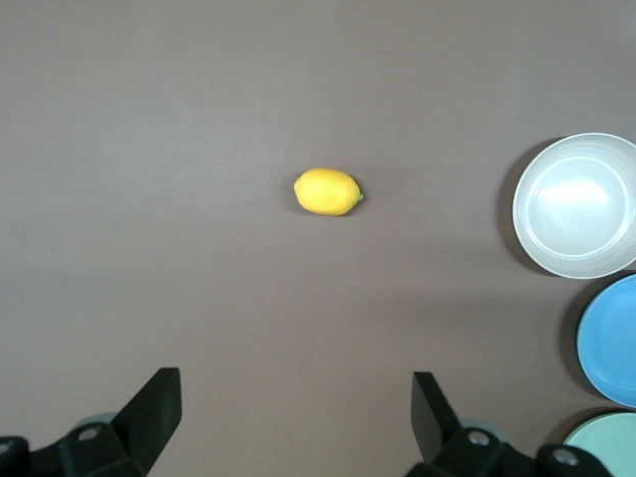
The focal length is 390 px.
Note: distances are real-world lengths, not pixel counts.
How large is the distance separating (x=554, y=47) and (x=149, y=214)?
618mm

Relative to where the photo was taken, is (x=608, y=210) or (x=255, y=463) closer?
(x=608, y=210)

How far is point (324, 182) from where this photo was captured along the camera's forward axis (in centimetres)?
51.3

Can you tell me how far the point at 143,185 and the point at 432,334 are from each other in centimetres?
48.2

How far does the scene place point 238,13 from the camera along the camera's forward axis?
550mm

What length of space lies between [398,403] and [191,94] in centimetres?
54.9

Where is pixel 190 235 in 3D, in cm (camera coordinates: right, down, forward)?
(-19.0, -0.4, 58.6)

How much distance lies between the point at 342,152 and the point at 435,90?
0.15 metres

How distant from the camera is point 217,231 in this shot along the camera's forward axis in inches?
22.96

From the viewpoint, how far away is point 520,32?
1.738ft

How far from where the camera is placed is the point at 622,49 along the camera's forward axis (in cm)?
52.4

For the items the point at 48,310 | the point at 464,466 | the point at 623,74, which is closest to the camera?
the point at 464,466

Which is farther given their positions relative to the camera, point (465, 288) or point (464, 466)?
point (465, 288)

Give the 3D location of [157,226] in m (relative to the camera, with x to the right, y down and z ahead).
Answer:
(-0.239, -0.017, 0.588)

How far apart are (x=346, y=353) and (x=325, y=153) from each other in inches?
11.70

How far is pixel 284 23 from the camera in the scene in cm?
54.8

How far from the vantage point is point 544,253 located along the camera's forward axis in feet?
1.79

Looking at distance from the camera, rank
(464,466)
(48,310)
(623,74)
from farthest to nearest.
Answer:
(48,310) > (623,74) > (464,466)

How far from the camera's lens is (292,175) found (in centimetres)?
56.8

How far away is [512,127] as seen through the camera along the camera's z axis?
543mm

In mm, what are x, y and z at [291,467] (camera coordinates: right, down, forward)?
(-41, 361, 613)

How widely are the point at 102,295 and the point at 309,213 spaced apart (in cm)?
34.4

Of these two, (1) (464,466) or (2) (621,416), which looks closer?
(1) (464,466)
